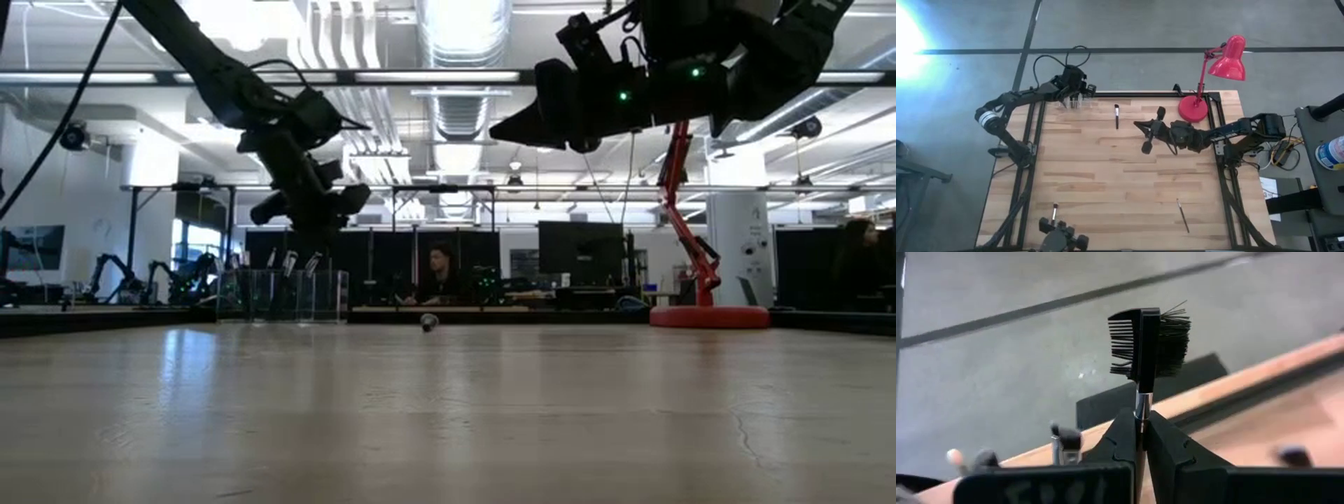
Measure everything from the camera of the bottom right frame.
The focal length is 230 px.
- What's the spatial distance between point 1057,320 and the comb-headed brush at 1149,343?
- 136.5 cm
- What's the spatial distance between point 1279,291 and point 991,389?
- 186.8 cm
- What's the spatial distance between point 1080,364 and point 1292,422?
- 106.7 cm
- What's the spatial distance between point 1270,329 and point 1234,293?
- 33.5 cm
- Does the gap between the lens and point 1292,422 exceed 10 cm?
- yes
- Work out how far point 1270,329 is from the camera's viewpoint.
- 135.5 cm
